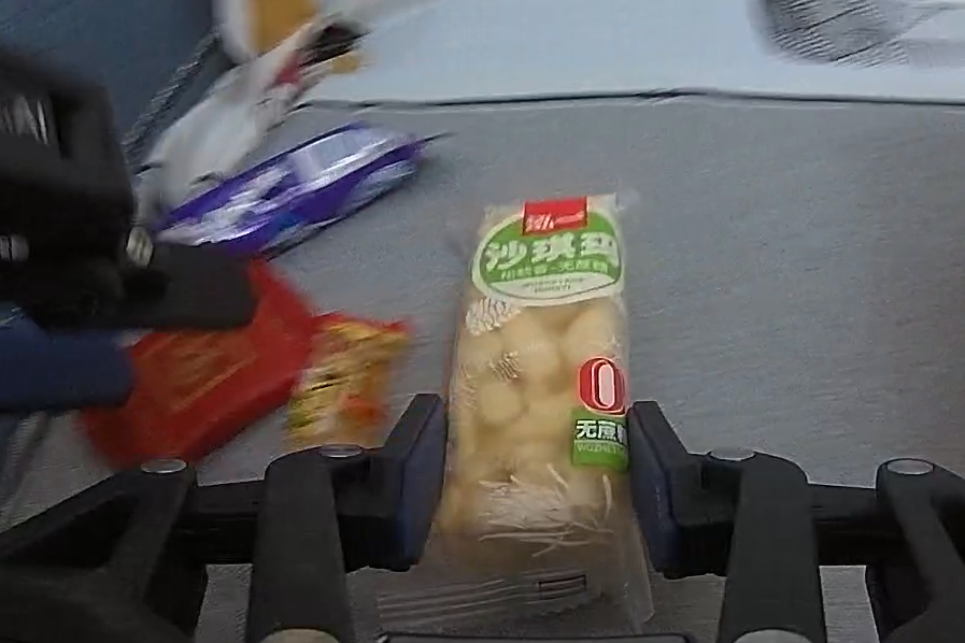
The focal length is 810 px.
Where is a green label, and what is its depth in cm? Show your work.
Location: (519, 267)
Edge pixels: (474, 261), (619, 253)
Size in the image = sqrt((619 - 474)**2 + (261 - 253)**2) = 145 px
Real size ~ 2.9 cm
Depth = focal length * real size / size in the image = 810 * 2.9 / 145 = 16.2 cm
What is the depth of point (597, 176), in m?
0.270
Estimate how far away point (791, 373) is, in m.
0.202
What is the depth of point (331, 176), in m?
0.258
